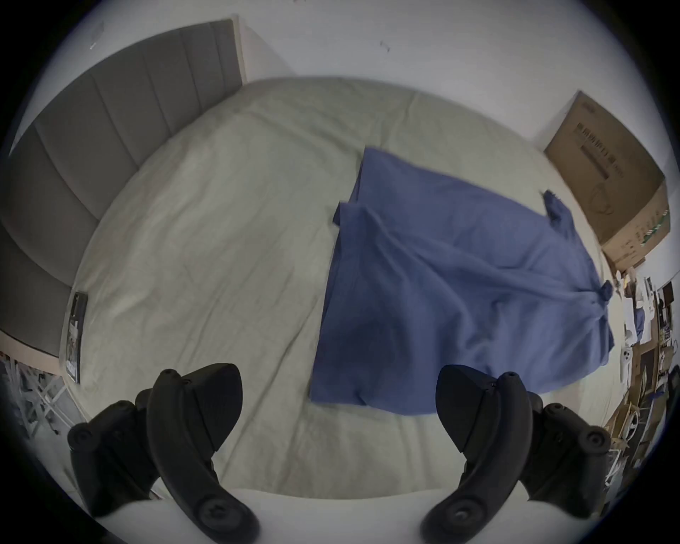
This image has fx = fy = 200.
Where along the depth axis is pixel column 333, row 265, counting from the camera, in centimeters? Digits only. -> 18.7
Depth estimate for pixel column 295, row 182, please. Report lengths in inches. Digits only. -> 9.2
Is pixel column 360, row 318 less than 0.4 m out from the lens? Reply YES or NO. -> YES.
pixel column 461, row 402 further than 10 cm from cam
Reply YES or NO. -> NO.
